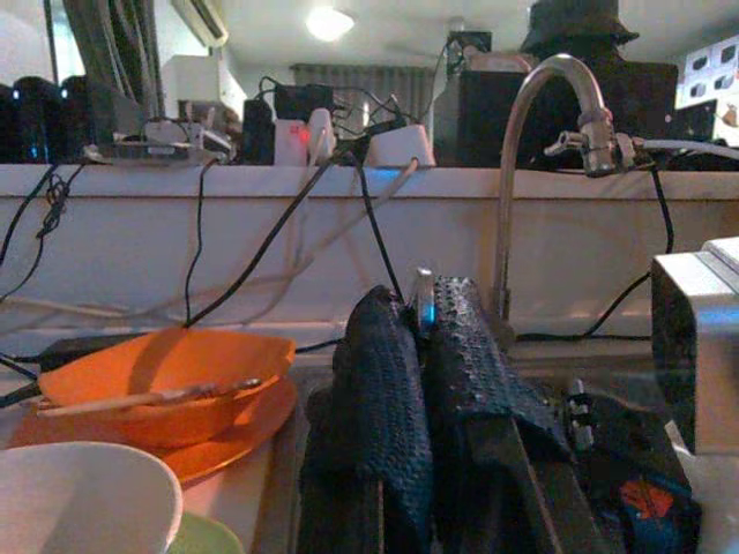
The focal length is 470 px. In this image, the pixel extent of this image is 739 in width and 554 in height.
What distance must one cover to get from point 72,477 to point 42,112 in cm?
53.7

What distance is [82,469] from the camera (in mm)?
244

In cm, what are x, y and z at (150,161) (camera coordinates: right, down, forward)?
(-24.9, -12.9, 51.4)

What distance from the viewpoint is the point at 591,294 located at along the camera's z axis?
25.52 inches

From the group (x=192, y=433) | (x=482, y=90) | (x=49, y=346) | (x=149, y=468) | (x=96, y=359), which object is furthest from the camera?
(x=482, y=90)

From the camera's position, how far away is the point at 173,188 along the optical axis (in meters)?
0.548

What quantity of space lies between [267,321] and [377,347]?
0.560 meters

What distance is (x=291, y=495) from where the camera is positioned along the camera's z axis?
325 millimetres

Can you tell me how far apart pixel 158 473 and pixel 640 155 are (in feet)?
1.340

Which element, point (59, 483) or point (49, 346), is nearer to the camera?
point (59, 483)

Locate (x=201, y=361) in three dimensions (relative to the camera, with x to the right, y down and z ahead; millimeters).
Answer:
(-177, 89, 474)

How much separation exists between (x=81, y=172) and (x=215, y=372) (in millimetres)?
292

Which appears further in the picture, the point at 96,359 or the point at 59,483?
the point at 96,359

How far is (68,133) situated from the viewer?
0.590m

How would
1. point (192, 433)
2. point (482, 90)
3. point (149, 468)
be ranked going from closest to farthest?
1. point (149, 468)
2. point (192, 433)
3. point (482, 90)

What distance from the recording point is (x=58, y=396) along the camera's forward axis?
1.170 ft

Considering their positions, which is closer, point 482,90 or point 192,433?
point 192,433

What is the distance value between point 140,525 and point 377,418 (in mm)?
213

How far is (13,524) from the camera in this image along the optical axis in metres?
0.229

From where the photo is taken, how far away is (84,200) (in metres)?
0.551

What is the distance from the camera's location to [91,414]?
320 mm

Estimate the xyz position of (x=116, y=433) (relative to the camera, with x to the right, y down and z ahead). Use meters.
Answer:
(-0.207, 0.127, 0.369)

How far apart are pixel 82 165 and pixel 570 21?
73.0 cm
